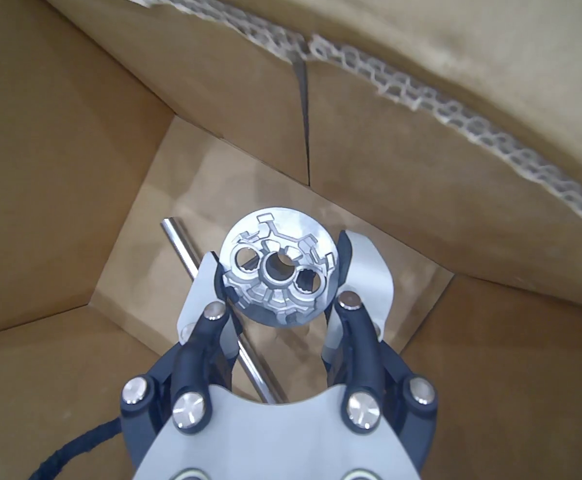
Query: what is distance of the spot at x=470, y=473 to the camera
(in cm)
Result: Around 10.5 cm.
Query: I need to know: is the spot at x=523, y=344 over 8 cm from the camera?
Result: yes
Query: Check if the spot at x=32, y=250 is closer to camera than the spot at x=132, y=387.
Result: no
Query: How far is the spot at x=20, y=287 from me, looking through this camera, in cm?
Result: 15.4 cm, roughly.
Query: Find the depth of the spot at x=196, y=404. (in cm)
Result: 6.0 cm.
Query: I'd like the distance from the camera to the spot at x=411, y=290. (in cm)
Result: Close to 20.3 cm.
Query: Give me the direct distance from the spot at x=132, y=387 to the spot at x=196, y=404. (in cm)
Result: Just about 2.6 cm.
